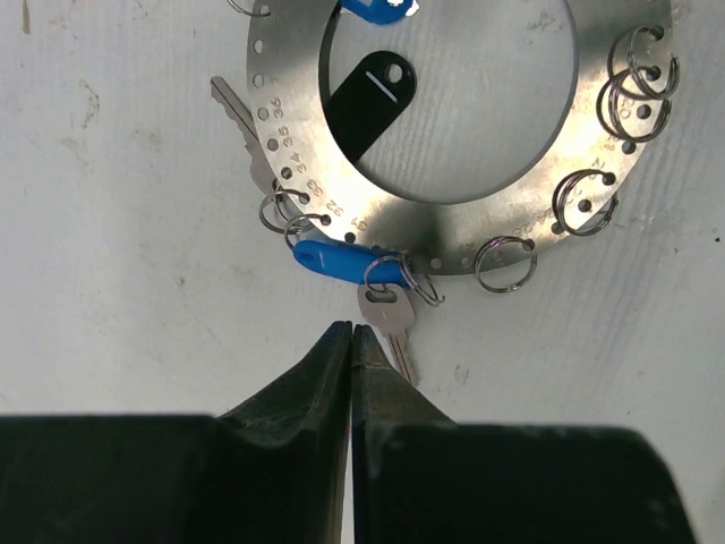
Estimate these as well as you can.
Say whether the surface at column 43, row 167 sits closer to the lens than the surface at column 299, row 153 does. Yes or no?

no

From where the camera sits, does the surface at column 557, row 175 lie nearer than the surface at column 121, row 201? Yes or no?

yes

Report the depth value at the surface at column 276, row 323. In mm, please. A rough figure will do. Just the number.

220

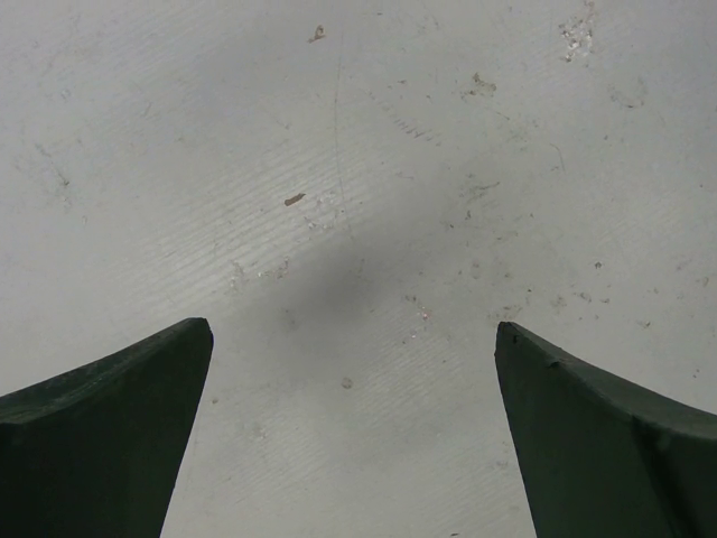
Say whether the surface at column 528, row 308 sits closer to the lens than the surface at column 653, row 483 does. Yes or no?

no

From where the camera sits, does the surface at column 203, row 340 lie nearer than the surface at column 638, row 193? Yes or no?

yes

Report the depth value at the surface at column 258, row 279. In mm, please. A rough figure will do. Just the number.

276

